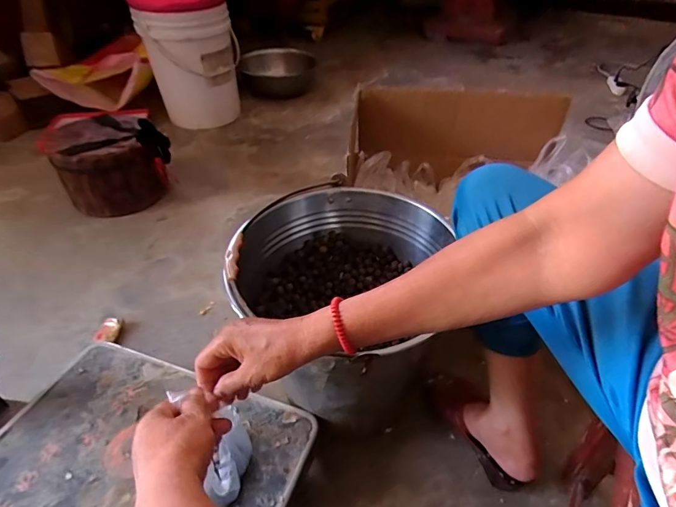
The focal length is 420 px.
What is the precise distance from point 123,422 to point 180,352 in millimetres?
202

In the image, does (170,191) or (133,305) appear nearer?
(133,305)

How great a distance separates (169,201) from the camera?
3.951 feet

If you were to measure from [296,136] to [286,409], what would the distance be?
1.103 m

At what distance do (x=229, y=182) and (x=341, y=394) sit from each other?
92.7 centimetres

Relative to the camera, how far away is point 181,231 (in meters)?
1.091

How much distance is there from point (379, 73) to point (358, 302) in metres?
1.884

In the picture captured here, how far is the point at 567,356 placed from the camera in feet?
1.405

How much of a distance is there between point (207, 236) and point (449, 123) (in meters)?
0.655

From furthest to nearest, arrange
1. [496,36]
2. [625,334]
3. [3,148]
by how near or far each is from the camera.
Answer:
[496,36] > [3,148] > [625,334]

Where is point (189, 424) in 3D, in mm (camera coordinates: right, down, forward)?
(-111, 129, 325)

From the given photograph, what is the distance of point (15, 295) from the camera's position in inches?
35.94

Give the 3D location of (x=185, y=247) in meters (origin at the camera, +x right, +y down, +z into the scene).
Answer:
(-0.370, -0.016, 1.052)

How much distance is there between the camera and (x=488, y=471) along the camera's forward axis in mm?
626

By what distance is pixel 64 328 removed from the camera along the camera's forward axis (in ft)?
2.792

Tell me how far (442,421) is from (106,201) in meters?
0.984

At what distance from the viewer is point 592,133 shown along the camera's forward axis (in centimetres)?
146.3

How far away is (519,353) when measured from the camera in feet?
1.789

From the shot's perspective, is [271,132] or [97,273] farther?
[271,132]

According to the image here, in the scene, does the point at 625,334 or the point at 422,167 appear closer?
the point at 625,334

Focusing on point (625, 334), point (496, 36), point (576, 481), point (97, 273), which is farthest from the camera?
point (496, 36)

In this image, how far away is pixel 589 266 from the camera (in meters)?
0.275

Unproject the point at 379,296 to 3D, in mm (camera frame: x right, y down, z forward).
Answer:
(36, 36, 349)
